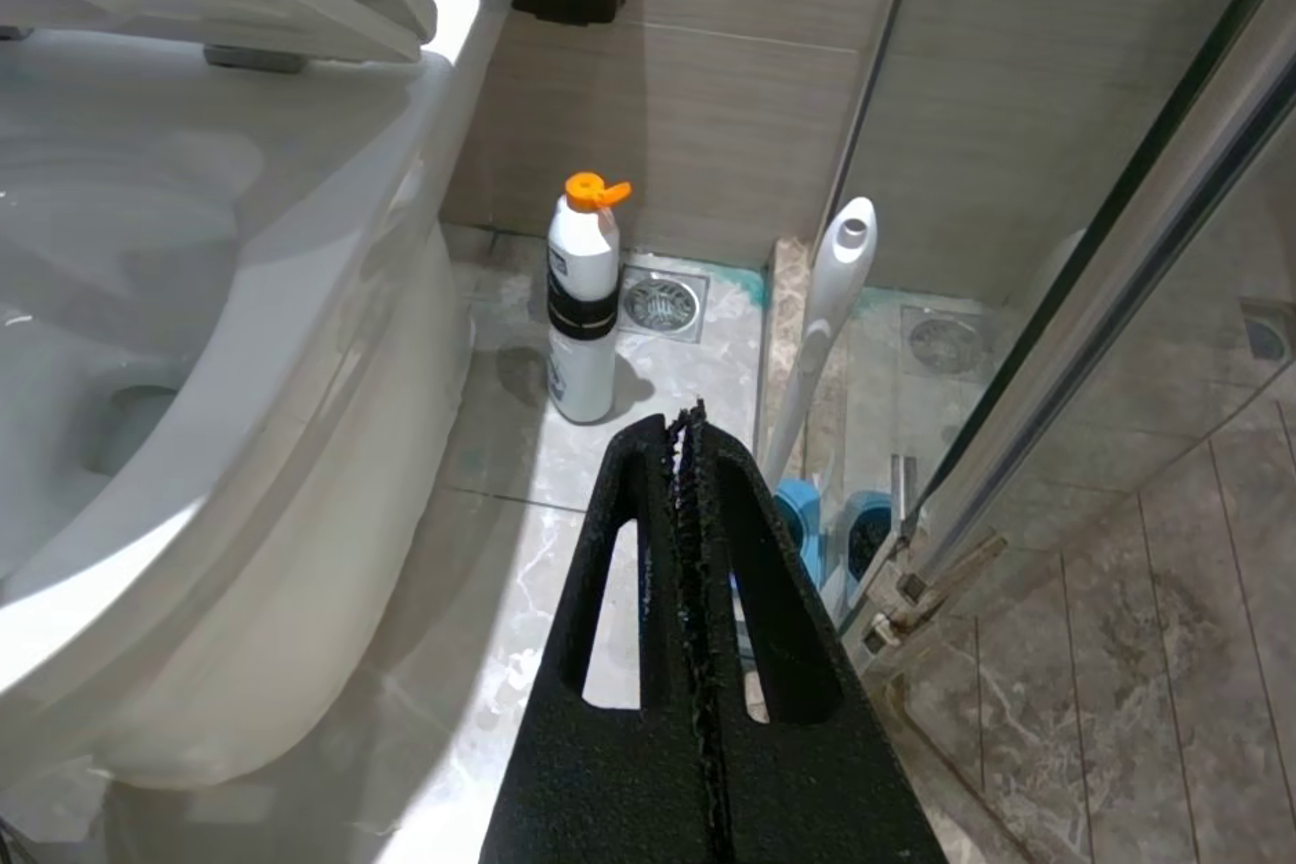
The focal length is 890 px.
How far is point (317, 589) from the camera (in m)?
0.670
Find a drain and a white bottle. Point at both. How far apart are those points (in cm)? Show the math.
Drain: at (658, 300), depth ~ 101.3 cm
White bottle: at (585, 228), depth ~ 72.4 cm
Difference in the image plane ~ 8.5 cm
Depth difference = 101.3 - 72.4 = 28.9 cm
Straight-line distance = sqrt(difference in the image plane**2 + depth difference**2) = sqrt(8.5**2 + 28.9**2) = 30.1 cm
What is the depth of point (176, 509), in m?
0.382
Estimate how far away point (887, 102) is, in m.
0.736
